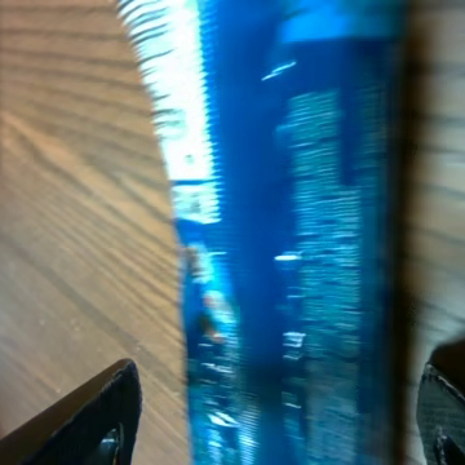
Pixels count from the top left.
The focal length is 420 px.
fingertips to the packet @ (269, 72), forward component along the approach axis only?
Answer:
0.013 m
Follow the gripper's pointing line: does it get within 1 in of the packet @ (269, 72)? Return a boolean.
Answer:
false
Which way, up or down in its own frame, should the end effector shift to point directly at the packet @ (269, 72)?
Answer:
up
